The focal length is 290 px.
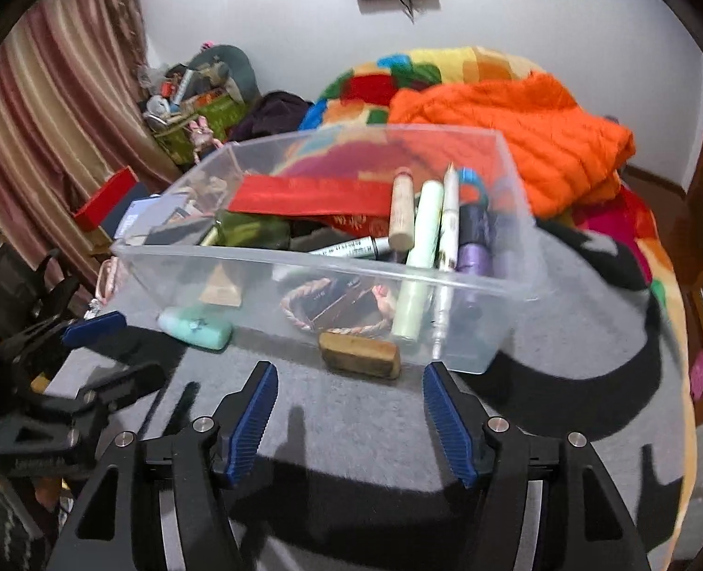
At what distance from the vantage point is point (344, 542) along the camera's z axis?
8.9cm

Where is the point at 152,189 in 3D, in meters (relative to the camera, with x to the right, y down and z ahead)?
(-1.270, -0.634, 1.448)

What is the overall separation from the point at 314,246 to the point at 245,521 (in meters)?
0.185

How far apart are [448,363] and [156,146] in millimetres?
2048

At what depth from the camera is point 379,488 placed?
4.16 inches

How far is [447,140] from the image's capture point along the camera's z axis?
0.189 m

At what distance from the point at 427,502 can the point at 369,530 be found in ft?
0.094

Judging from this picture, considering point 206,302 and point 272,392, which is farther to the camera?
point 206,302

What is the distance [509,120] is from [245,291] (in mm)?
472

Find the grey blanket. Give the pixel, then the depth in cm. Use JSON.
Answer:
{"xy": [354, 453], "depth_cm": 11.9}

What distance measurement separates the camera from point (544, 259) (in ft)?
0.547

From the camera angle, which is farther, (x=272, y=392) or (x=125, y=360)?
(x=125, y=360)

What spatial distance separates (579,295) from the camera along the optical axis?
145 mm

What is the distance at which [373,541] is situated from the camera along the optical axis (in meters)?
0.087

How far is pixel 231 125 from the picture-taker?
131.6 centimetres

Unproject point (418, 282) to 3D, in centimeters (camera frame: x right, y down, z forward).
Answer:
(2.2, -0.1, 9.2)

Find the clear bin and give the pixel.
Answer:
[307,266]

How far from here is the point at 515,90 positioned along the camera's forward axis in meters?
0.387

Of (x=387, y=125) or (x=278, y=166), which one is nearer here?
(x=387, y=125)
